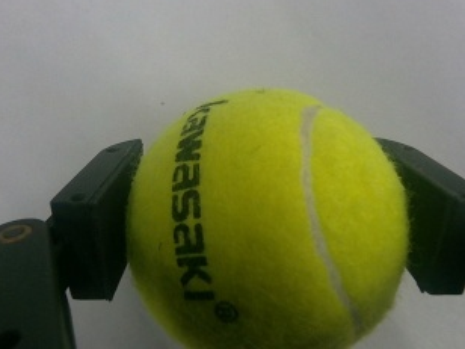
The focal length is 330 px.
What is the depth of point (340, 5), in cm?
12.1
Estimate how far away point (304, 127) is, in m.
0.07
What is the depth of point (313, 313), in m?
0.06
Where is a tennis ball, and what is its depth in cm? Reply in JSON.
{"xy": [266, 224], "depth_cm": 6.0}
